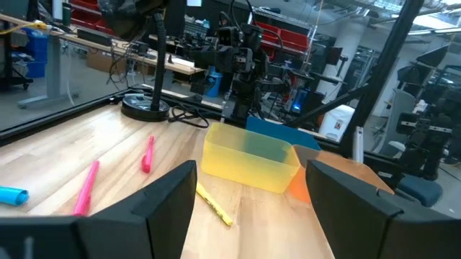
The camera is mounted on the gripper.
> Would pushing the pink marker at (82, 206) to the left, as seen from the camera, move it toward the yellow marker at (202, 193)?
No.
> Which way should a virtual pan shift the view, right or left, so that the blue marker at (13, 196) drifts toward the edge?
Right.
> Counting everything to the gripper's left as seen by the camera, is the blue marker at (13, 196) one of the things counted?
Yes.
> If the image were flipped horizontally, which would be further left, the yellow marker at (202, 193) or the pink marker at (82, 206)?
The yellow marker.
